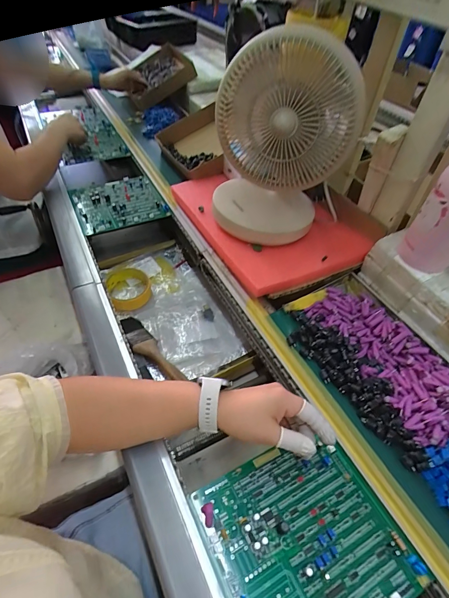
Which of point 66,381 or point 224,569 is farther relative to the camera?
point 66,381

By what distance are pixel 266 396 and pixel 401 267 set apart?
1.112 feet

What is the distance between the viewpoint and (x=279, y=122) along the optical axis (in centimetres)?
47.6

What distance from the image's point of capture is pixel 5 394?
32.1cm

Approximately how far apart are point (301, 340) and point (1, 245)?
75.3 cm

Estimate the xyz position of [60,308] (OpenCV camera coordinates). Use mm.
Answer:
(-387, 23, 779)

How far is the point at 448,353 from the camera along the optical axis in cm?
50.1

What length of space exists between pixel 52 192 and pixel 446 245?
744mm

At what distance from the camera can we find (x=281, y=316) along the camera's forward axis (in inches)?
20.43

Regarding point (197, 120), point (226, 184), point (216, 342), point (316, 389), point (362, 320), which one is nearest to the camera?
point (316, 389)

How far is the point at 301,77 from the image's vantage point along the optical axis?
444 millimetres

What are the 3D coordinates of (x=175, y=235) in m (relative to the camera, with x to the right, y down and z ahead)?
(-0.110, -0.143, 0.740)

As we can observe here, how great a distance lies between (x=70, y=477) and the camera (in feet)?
1.828

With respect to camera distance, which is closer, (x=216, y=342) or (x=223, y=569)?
(x=223, y=569)

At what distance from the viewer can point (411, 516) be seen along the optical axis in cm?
35.5

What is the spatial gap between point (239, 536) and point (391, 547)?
155 millimetres

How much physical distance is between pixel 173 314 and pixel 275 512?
0.367m

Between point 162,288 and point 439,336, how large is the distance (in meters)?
0.487

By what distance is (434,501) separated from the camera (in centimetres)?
35.9

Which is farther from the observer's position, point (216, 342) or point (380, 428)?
point (216, 342)

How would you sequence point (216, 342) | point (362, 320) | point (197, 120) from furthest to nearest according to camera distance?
point (197, 120) > point (216, 342) > point (362, 320)

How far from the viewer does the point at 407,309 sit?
54.3 cm

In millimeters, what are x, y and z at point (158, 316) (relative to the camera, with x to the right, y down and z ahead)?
(-124, 32, 618)
